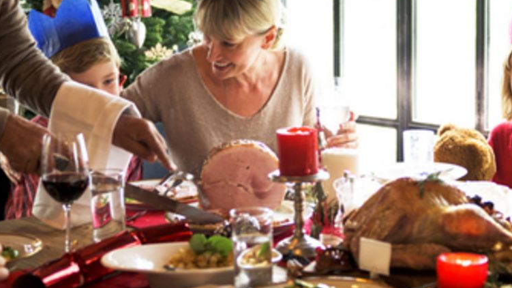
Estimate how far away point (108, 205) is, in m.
1.854
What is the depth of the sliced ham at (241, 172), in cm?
207.6
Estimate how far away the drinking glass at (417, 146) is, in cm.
228.9
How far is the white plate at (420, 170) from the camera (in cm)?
221.3
